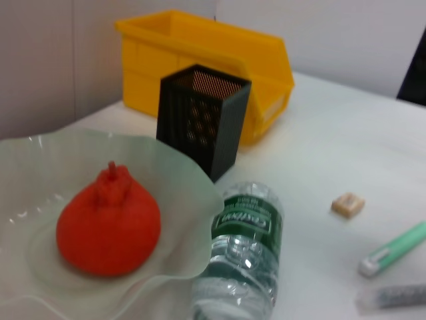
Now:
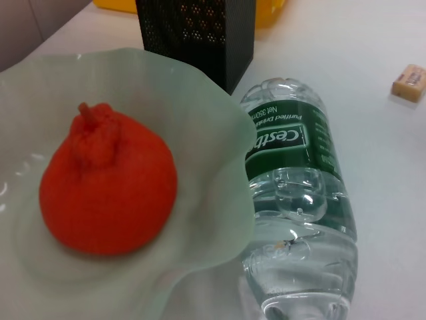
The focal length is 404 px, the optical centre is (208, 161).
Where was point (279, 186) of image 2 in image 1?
[231, 243]
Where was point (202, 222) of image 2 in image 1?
[172, 264]
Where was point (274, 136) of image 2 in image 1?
[235, 211]
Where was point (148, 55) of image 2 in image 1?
[159, 143]
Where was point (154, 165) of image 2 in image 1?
[147, 215]
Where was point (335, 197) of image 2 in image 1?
[268, 258]
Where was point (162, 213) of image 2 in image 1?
[145, 251]
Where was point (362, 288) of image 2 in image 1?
out of view
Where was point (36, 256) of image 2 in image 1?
[42, 267]
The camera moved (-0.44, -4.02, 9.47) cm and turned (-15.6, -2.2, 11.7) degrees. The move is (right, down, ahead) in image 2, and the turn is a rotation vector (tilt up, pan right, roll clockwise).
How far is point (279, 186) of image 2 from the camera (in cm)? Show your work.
Match in image 1: (231, 243)
Lens distortion: small
With the camera's turn undone = (231, 243) rotated by (15.6, 2.2, -11.7) degrees = (251, 125)
Disparity in y = 125 - 186 = -61 px
Pixels from centre = 125 - 161 = -36 px
Depth = (focal length * move down - pixels from centre * move ahead) / disparity = (404 * (-4.02) - (-36) * 9.47) / (-61) = (-1624.08 - (-340.92)) / (-61) = -1283.16 / (-61) = 21.0 cm
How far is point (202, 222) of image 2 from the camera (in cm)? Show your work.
Match in image 1: (172, 264)
Lens distortion: small
With the camera's turn undone = (172, 264) rotated by (15.6, 2.2, -11.7) degrees = (198, 156)
Disparity in y = 156 - 222 = -66 px
Pixels from centre = 156 - 161 = -5 px
Depth = (focal length * move down - pixels from centre * move ahead) / disparity = (404 * (-4.02) - (-5) * 9.47) / (-66) = (-1624.08 - (-47.35)) / (-66) = -1576.73 / (-66) = 23.9 cm
